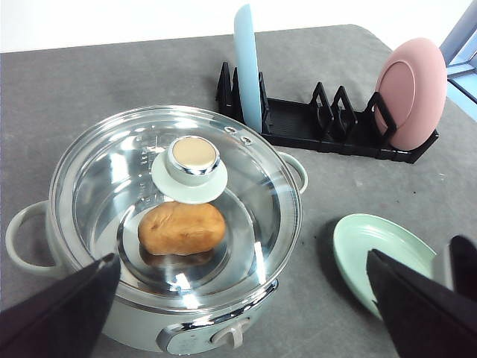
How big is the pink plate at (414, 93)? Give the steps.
Real size ≈ 17.6 cm
Opposite edges: (402, 44), (426, 139)
Apparent size = √((426 - 402)² + (139 - 44)²) = 98 px
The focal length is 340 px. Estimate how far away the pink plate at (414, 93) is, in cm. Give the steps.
Distance from the camera = focal length × real size / apparent size = 340 × 17.6 / 98 = 61.1 cm
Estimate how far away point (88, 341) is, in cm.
8.7
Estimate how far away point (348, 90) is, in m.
0.803
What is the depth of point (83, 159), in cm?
34.0
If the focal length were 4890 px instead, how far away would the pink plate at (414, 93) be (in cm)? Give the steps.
Distance from the camera = focal length × real size / apparent size = 4890 × 17.6 / 98 = 878.2 cm
